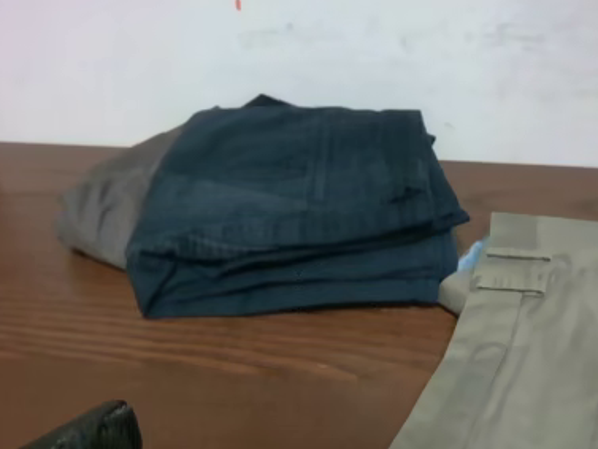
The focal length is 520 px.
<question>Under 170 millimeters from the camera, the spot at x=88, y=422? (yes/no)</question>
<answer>Yes</answer>
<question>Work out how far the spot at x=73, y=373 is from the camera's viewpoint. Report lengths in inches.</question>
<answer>Depth: 13.5 inches.</answer>
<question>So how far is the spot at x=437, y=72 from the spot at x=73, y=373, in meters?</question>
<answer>It's about 0.436 meters.</answer>
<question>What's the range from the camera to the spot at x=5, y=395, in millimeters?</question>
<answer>Depth: 331 millimeters.</answer>
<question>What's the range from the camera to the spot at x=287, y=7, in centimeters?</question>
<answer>Close to 55.0 centimeters.</answer>
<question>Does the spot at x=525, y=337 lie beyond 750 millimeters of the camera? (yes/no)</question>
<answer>No</answer>
